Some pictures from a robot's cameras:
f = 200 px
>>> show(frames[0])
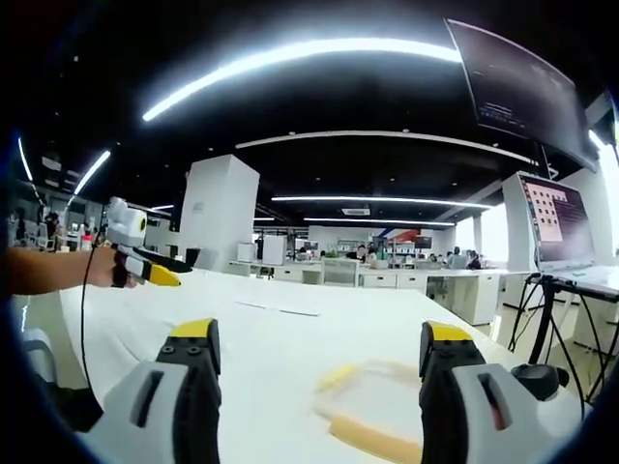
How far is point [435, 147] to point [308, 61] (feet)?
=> Estimated: 7.8 ft.
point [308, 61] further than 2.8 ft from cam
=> yes
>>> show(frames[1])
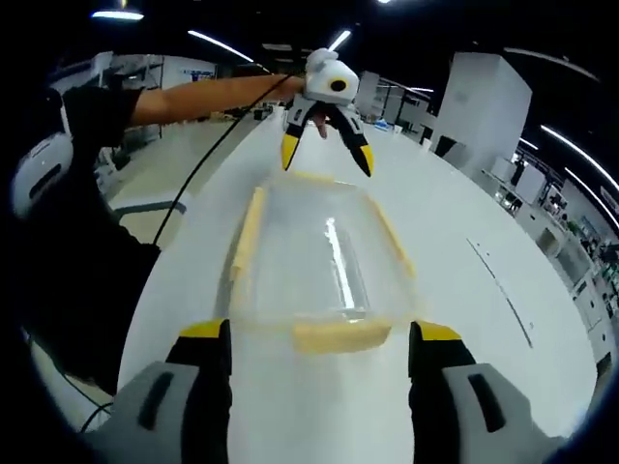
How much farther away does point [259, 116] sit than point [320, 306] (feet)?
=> Something like 15.8 ft.
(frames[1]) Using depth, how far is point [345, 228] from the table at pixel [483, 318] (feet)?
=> About 0.9 ft.
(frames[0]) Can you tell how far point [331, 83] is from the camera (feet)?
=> Estimated at 6.1 ft.
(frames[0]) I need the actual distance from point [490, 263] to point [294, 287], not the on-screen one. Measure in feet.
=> My estimate is 17.0 ft.
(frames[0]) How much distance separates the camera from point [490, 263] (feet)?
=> Estimated at 12.4 ft.
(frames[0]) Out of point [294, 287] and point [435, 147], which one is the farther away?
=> Point [435, 147] is further away.
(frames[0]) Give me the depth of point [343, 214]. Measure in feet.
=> That's 17.1 ft.
